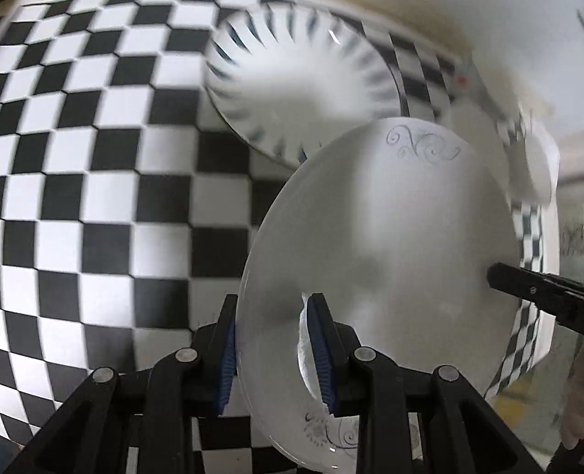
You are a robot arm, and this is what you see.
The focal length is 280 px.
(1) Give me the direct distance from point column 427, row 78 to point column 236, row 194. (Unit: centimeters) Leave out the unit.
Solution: 28.8
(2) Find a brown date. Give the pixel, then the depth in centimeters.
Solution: brown date not found
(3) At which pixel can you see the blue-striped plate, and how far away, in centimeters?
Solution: column 299, row 69, 22.6 cm
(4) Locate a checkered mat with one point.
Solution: column 88, row 174
